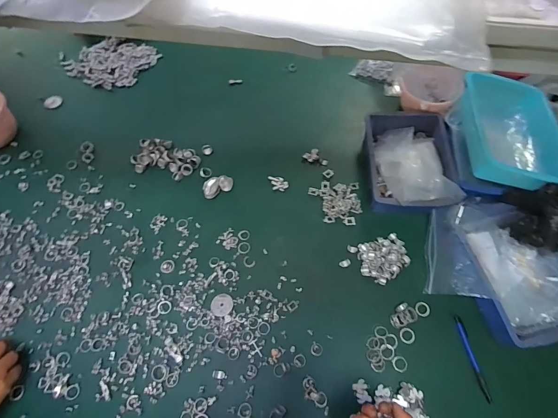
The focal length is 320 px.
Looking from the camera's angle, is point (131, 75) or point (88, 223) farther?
point (131, 75)

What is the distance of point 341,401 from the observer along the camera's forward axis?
53.4 cm

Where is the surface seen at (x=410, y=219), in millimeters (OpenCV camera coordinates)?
(282, 22, 671)

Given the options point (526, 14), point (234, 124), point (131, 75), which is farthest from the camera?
point (131, 75)

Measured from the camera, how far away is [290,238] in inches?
26.67

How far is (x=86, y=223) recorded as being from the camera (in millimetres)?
718

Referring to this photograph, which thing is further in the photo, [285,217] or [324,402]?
[285,217]

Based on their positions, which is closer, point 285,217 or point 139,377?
point 139,377

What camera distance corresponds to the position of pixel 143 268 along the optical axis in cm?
66.6

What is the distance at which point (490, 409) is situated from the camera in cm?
50.8

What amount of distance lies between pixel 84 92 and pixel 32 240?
42.4 centimetres

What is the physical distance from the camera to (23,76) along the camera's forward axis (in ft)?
3.061

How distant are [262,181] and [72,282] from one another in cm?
42.9

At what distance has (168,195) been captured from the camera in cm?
74.4

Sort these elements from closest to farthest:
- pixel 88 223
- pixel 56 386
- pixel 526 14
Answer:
pixel 526 14
pixel 56 386
pixel 88 223

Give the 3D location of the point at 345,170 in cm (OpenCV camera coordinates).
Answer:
(15.7, -9.1, 74.6)

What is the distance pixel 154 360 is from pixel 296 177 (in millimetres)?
456

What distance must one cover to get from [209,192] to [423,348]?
52.5 centimetres

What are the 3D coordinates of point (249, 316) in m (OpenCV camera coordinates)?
(-0.054, 0.202, 0.610)

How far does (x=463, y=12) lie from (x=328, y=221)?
48.1 centimetres

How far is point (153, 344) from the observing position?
0.598m

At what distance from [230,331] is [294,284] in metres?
0.146

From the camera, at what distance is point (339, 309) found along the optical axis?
1.989 ft
